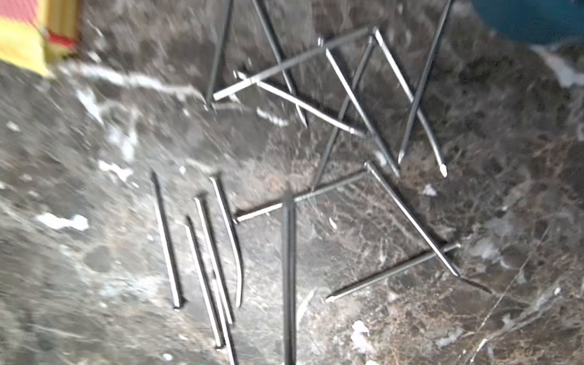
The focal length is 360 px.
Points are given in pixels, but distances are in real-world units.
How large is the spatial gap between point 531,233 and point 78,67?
0.25 metres

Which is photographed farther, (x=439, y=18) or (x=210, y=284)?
(x=210, y=284)

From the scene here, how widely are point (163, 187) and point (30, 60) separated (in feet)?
0.27

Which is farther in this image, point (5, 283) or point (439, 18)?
point (5, 283)

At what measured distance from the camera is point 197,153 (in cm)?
19.0

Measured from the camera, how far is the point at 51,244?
20.5 cm

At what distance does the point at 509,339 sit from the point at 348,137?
13.3 centimetres

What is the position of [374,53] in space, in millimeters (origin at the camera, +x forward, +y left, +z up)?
(175, -39, 58)

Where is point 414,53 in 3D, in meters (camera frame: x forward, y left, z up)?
(0.174, -0.058, 0.057)

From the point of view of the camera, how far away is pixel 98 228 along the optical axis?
0.20 metres

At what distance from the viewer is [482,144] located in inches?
6.97

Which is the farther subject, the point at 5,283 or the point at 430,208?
the point at 5,283

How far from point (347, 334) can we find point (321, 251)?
4.8 centimetres

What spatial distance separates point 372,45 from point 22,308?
0.814ft

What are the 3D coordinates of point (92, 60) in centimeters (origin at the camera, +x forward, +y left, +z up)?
(18.7, 10.5, 5.9)

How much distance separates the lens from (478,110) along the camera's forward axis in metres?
0.17

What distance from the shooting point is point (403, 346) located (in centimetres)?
19.6

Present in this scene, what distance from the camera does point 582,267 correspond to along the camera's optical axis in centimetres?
18.2

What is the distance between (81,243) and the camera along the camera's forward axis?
8.01 inches

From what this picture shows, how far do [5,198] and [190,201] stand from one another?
0.366 feet

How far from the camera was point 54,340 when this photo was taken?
215 millimetres
